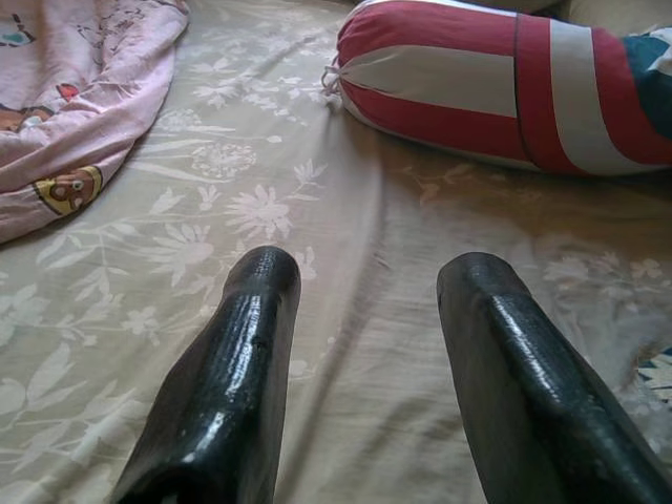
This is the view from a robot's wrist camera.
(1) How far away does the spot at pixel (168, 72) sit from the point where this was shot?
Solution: ~683 millimeters
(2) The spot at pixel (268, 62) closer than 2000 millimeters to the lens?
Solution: Yes
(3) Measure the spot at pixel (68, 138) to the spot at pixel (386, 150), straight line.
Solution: ~423 millimeters
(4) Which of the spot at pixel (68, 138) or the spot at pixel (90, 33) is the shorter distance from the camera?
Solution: The spot at pixel (68, 138)
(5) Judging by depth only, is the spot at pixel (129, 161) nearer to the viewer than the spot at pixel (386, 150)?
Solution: Yes
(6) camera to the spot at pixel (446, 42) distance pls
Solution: ~566 millimeters
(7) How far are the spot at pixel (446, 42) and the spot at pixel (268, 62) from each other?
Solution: ~375 millimeters
